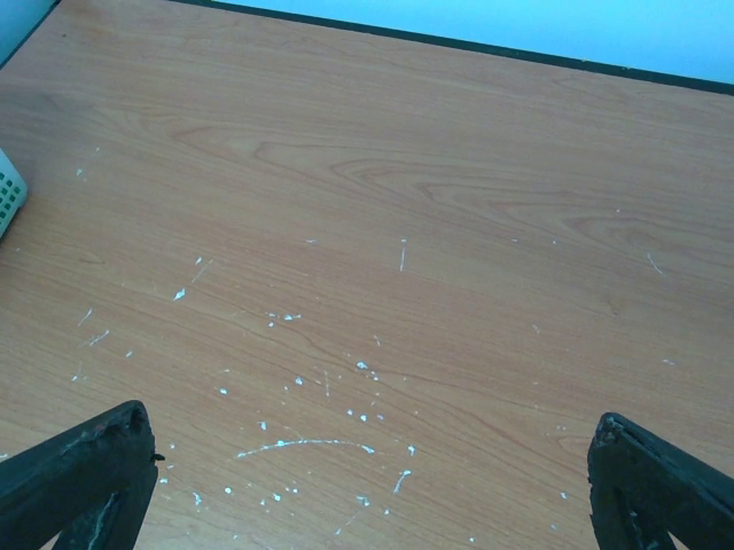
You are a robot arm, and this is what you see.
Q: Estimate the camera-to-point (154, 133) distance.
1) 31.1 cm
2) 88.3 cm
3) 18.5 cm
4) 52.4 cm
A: 4)
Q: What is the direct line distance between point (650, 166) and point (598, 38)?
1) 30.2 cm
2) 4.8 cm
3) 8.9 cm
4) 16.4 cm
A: 4)
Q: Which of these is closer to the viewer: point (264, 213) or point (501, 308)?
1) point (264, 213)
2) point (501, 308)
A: 2)
